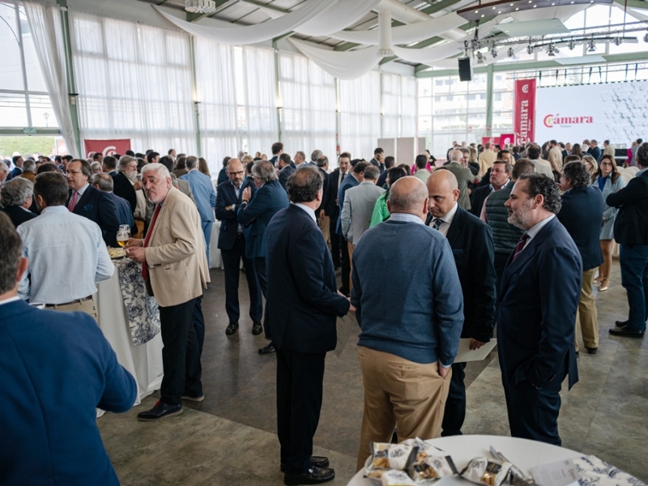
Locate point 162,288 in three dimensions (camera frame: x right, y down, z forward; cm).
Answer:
(-97, 28, 306)

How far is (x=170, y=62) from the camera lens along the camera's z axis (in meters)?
11.8

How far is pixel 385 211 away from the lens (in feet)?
15.2

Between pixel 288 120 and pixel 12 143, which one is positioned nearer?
pixel 12 143

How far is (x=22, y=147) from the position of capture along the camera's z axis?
980cm

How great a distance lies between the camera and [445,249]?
1964mm

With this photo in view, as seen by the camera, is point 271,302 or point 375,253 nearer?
point 375,253

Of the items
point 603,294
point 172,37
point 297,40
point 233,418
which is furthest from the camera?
point 297,40

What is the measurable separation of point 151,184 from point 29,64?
854 centimetres

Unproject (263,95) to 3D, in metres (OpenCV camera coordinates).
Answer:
(-1.72, -4.19, 14.53)

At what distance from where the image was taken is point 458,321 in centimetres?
197

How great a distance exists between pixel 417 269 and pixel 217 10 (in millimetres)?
11637

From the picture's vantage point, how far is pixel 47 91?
9805 mm

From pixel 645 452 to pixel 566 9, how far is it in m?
12.0

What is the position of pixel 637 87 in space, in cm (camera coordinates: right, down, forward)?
(976, -486, 1588)

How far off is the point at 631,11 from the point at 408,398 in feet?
48.2

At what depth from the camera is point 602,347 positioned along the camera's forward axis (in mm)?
4227

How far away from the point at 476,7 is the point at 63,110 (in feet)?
26.8

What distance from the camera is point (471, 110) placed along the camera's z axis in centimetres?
2189

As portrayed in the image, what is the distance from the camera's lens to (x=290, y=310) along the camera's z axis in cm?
242

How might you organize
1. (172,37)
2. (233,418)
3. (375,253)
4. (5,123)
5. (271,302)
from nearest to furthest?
(375,253)
(271,302)
(233,418)
(5,123)
(172,37)

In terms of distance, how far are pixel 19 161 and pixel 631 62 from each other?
764 inches

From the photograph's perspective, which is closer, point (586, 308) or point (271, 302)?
point (271, 302)
